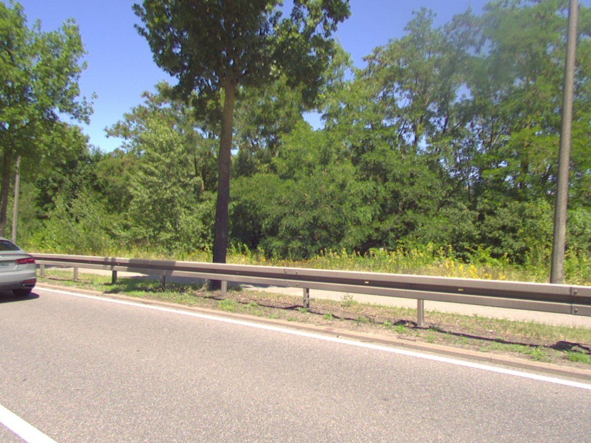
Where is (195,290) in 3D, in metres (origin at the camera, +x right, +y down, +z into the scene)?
(-2.20, 1.48, 9.82)

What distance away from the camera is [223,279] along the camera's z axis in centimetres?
810

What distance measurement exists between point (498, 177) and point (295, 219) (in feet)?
27.2

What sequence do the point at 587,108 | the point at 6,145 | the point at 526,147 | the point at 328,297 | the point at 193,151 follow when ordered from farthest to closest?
the point at 193,151 > the point at 526,147 > the point at 587,108 > the point at 6,145 > the point at 328,297

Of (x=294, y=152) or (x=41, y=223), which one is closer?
(x=294, y=152)

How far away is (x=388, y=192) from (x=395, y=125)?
12.7ft

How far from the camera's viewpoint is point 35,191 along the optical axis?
41226mm

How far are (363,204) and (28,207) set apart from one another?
30.1 meters

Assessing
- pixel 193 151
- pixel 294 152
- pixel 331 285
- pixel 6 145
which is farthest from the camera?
pixel 193 151

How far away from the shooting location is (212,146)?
93.2 ft

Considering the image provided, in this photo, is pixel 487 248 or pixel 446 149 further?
pixel 446 149

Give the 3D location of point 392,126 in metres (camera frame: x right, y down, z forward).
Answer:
(4.54, -4.32, 21.26)

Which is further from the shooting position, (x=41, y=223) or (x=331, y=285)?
(x=41, y=223)

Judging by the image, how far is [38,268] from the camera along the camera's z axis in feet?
27.6

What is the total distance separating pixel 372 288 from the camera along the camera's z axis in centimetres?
632

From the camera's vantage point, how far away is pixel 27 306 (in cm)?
859

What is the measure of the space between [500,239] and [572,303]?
13.6 m

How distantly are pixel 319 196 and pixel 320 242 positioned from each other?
206 cm

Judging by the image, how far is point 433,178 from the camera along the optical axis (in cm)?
1954

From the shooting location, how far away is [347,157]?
21771 millimetres

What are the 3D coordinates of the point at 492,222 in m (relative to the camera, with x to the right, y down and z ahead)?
(7.27, 0.02, 16.88)

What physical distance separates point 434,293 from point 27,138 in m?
16.7

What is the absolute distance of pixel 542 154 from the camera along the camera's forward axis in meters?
16.2
